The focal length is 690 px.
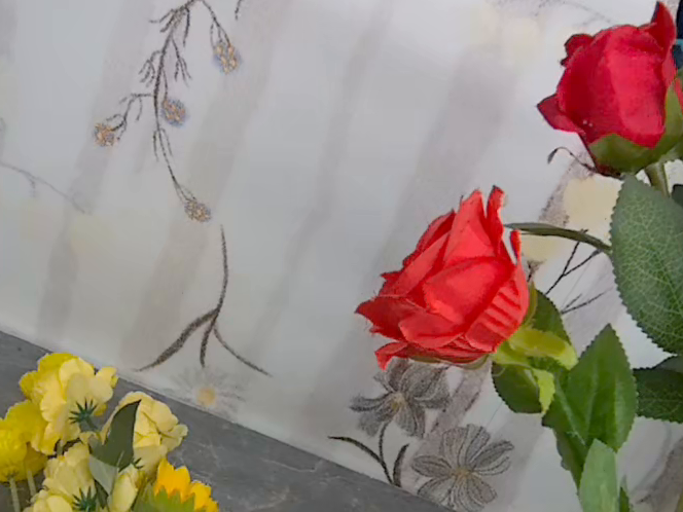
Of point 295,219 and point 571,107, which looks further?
point 295,219

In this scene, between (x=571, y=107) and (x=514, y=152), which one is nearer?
(x=571, y=107)

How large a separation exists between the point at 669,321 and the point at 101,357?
529 mm

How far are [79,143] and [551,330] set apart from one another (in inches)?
18.05

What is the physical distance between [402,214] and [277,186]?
11.5 centimetres

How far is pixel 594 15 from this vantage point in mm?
594

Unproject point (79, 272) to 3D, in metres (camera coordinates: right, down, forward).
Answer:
(-0.251, 0.017, 0.637)

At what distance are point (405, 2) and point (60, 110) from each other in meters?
0.29

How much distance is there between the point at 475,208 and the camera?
26.5 cm

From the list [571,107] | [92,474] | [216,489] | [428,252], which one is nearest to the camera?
[428,252]

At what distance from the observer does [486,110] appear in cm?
61.5

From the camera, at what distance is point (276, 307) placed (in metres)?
0.66

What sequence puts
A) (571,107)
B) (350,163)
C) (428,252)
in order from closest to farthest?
(428,252) → (571,107) → (350,163)

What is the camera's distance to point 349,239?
2.116ft

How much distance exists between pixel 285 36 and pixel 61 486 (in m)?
0.37

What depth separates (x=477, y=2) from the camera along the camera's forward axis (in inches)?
22.90

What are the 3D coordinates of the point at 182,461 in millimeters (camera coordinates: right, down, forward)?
(-141, 170, 579)

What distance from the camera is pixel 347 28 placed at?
0.58 meters

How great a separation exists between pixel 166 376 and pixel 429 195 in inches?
11.90

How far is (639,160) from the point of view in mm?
298

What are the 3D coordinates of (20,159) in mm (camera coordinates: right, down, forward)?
(-287, -78, 600)

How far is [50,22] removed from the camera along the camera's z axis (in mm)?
562

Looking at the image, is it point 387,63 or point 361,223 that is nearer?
point 387,63
